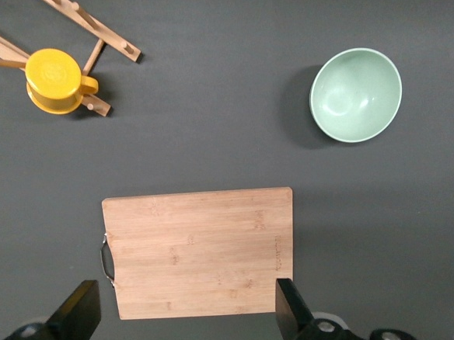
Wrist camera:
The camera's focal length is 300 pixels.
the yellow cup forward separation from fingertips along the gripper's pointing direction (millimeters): 244
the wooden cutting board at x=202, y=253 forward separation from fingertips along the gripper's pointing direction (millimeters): 371
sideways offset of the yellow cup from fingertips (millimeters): 187 left
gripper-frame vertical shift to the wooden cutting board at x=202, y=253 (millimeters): 94 down
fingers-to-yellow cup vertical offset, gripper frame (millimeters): 173 up
